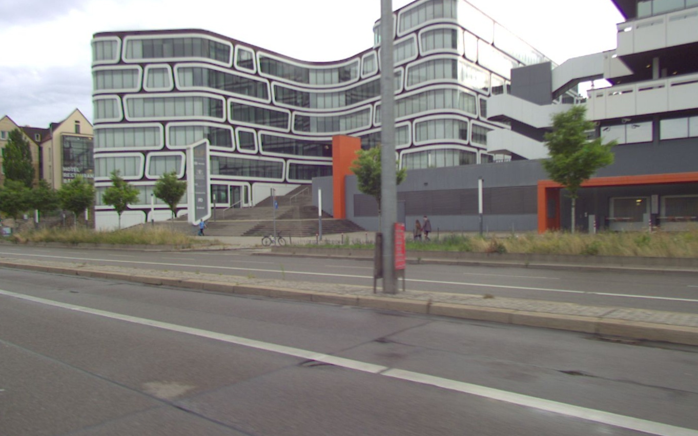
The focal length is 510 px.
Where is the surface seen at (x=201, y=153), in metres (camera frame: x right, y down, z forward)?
(-15.56, -6.58, 53.48)

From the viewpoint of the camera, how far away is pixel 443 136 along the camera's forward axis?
62.0 metres

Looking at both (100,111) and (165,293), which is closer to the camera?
(165,293)

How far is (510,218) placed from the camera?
41331 mm

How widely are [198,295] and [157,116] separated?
57951mm

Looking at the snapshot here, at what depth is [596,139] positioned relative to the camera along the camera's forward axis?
64.7 ft

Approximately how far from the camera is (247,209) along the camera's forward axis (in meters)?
56.6

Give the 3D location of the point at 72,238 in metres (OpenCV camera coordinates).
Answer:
(-23.85, 1.70, 43.33)

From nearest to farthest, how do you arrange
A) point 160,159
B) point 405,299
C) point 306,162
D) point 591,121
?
1. point 405,299
2. point 591,121
3. point 160,159
4. point 306,162

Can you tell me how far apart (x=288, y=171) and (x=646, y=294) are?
65.5 m

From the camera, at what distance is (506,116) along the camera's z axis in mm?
45838

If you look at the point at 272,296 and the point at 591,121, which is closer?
the point at 272,296

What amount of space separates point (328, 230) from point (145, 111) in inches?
1259

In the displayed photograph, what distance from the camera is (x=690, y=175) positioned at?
30424 millimetres

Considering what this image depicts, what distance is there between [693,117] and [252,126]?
50.0 metres

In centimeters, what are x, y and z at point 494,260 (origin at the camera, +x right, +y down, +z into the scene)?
(565, 160, 2002)

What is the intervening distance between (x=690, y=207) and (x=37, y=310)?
124 ft

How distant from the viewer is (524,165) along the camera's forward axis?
4059 cm

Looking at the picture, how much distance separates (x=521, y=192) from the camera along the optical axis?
4078cm

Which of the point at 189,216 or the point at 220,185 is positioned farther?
the point at 220,185

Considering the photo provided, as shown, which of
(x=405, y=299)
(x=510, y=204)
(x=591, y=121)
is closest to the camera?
(x=405, y=299)

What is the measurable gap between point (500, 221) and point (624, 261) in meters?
24.7

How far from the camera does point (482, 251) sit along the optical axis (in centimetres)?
2039
